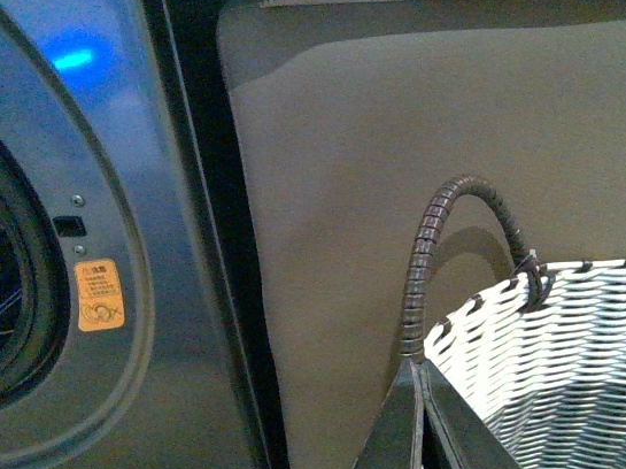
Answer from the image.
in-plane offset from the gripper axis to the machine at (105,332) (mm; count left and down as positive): (203, 140)
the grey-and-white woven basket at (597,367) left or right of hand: right
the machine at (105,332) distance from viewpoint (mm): 336
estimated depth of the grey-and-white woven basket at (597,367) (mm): 352
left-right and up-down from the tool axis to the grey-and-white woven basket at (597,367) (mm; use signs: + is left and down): (-169, 173)
